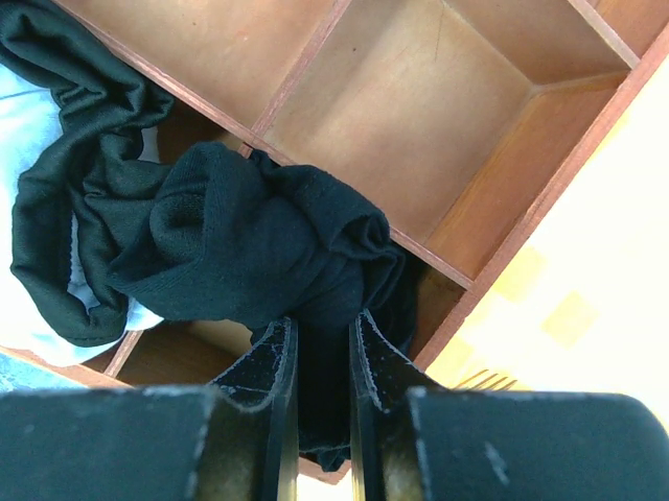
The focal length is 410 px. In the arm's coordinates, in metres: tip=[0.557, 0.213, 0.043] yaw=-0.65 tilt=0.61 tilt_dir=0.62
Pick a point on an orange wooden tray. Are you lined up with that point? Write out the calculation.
Orange wooden tray: at (418, 104)
Where the gripper would land if it went straight down: (327, 308)
Error right in the picture ~ 0.042 m
Error up in the picture ~ 0.072 m
Picture right, in the arm's axes = (cos(yaw), sin(yaw)) = (cos(-0.65), sin(-0.65)) = (0.796, -0.605)
Picture up, in the arm's axes = (-sin(yaw), cos(yaw)) = (0.605, 0.796)
Move = error right * picture right + error up * picture up = 0.042 * (0.796, -0.605) + 0.072 * (0.605, 0.796) = (0.077, 0.032) m
Goal = tip + move = (0.557, 0.213) + (0.077, 0.032) = (0.634, 0.245) m
Length of the move = sqrt(0.077**2 + 0.032**2) = 0.083 m
Lined up (within 0.02 m)? 0.083 >= 0.02, so no
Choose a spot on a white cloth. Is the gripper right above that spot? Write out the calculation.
White cloth: at (31, 125)
Where the gripper would land if it went straight down: (327, 308)
Error right in the picture ~ -0.079 m
Error up in the picture ~ 0.064 m
Picture right, in the arm's axes = (cos(yaw), sin(yaw)) = (cos(-0.65), sin(-0.65)) = (0.796, -0.605)
Picture up, in the arm's axes = (-sin(yaw), cos(yaw)) = (0.605, 0.796)
Move = error right * picture right + error up * picture up = -0.079 * (0.796, -0.605) + 0.064 * (0.605, 0.796) = (-0.024, 0.099) m
Goal = tip + move = (0.557, 0.213) + (-0.024, 0.099) = (0.533, 0.312) m
Length of the move = sqrt((-0.024)**2 + 0.099**2) = 0.102 m
Lined up (within 0.02 m)? 0.102 >= 0.02, so no
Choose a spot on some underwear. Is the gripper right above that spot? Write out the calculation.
Underwear: at (240, 240)
Where the gripper would land if it went straight down: (327, 308)
Error right in the picture ~ -0.028 m
Error up in the picture ~ 0.037 m
Picture right, in the arm's axes = (cos(yaw), sin(yaw)) = (cos(-0.65), sin(-0.65)) = (0.796, -0.605)
Picture up, in the arm's axes = (-sin(yaw), cos(yaw)) = (0.605, 0.796)
Move = error right * picture right + error up * picture up = -0.028 * (0.796, -0.605) + 0.037 * (0.605, 0.796) = (0.000, 0.046) m
Goal = tip + move = (0.557, 0.213) + (0.000, 0.046) = (0.557, 0.259) m
Length of the move = sqrt(0.000**2 + 0.046**2) = 0.046 m
Lined up (within 0.02 m)? 0.046 >= 0.02, so no
